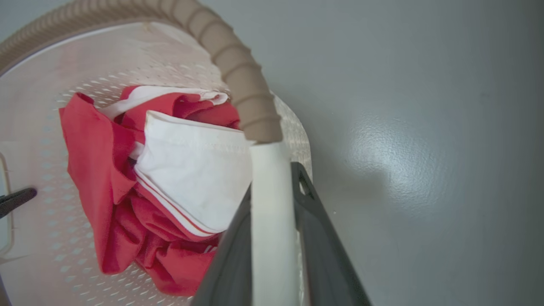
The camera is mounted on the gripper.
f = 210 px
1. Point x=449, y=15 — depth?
about 15.3cm
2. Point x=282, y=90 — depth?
about 19.6cm
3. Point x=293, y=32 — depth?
about 19.6cm
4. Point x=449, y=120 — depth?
about 15.6cm
